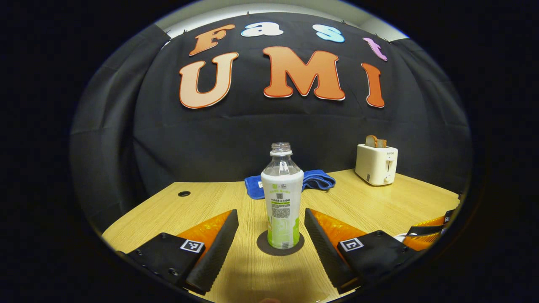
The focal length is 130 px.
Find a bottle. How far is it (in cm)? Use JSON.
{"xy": [281, 175], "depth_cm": 15.4}
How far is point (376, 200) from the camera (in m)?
0.29
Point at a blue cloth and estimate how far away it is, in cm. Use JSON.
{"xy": [318, 180], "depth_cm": 43.1}
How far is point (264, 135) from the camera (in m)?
0.52
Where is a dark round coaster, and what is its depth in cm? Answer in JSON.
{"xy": [262, 244], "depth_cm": 19.5}
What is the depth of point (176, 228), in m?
0.21
